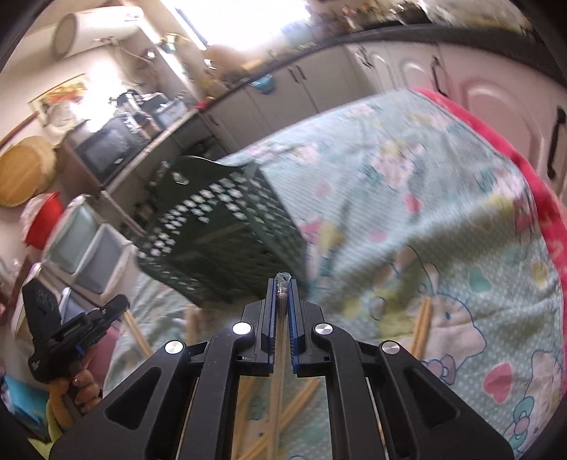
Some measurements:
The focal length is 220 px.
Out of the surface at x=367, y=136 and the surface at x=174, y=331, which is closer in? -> The surface at x=174, y=331.
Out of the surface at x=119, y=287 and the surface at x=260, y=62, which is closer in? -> The surface at x=119, y=287.
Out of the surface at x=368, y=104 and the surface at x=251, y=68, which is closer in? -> The surface at x=368, y=104.
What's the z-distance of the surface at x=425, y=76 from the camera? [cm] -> 42.0 cm.
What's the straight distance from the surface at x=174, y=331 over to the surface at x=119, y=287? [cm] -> 71.3 cm.
